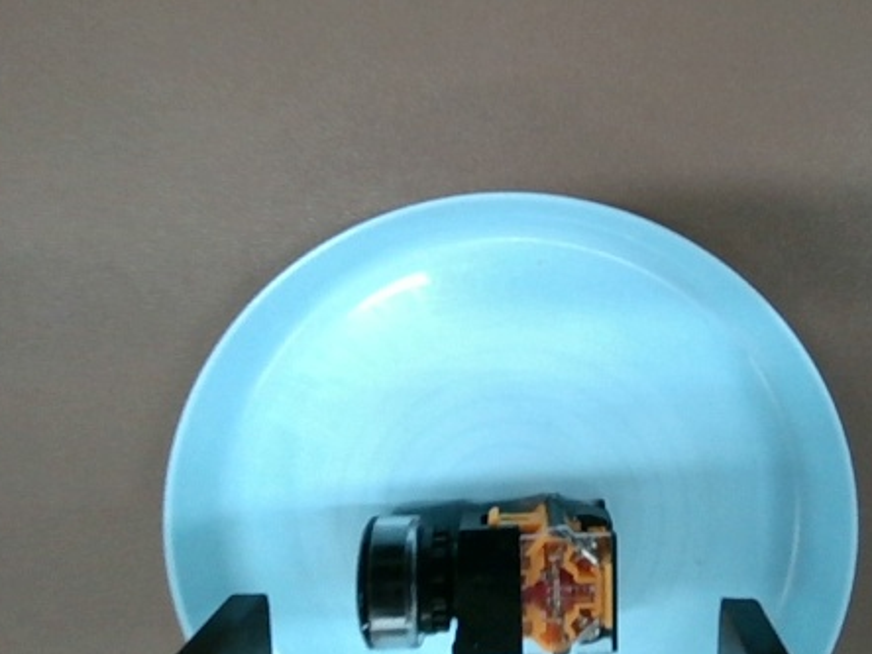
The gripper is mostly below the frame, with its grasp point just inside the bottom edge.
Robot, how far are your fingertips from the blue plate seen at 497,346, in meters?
0.077 m

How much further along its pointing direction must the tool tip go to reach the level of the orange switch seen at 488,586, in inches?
1.0 in

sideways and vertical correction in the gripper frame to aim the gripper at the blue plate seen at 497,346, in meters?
left by 0.002 m / up by 0.060 m

